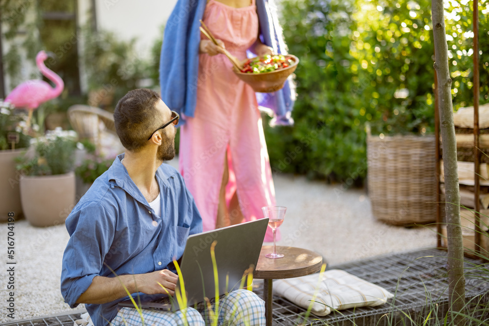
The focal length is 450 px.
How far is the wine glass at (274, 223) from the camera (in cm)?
181.0
